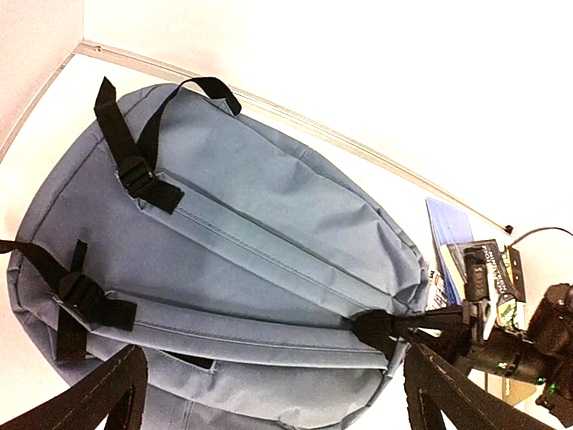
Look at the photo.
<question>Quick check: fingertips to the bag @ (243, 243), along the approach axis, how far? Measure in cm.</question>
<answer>20.0 centimetres</answer>
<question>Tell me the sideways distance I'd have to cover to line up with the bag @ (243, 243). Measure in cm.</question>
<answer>Left: 3.7 centimetres</answer>
